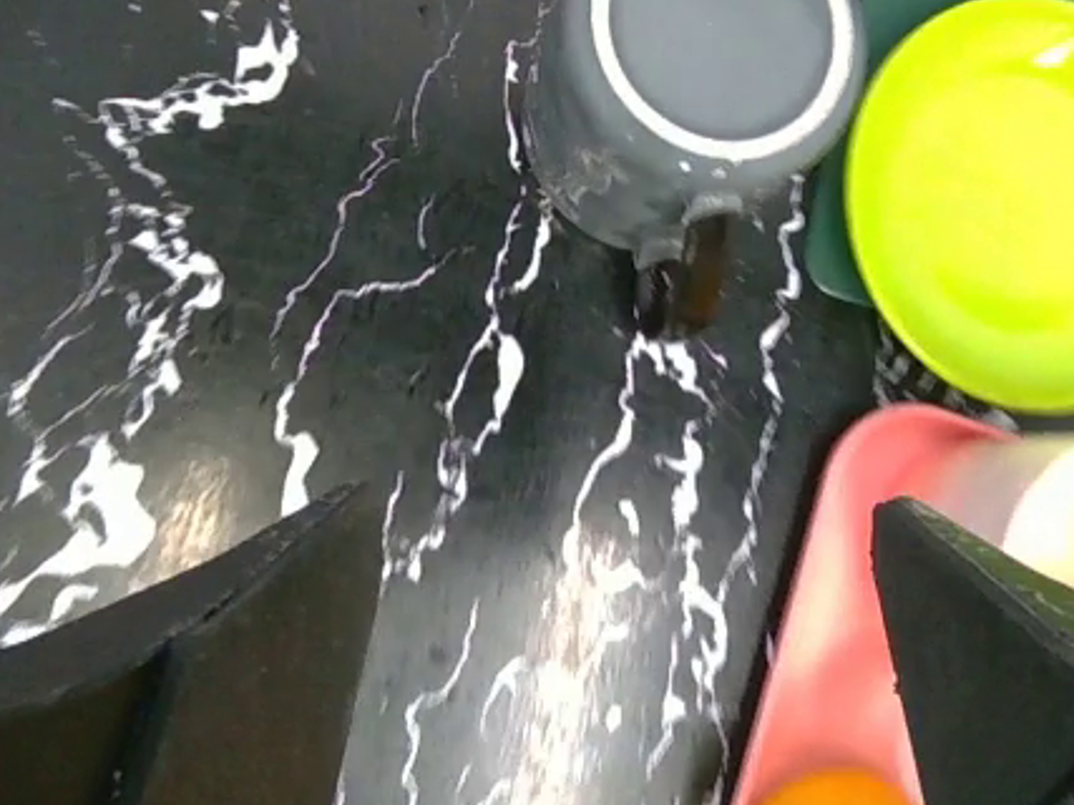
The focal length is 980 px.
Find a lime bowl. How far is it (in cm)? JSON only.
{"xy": [1032, 192], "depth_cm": 36.0}
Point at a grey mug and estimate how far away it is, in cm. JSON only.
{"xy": [692, 79], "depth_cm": 25.4}
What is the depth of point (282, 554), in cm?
11.0
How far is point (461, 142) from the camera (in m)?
0.327
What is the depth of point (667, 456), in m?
0.338
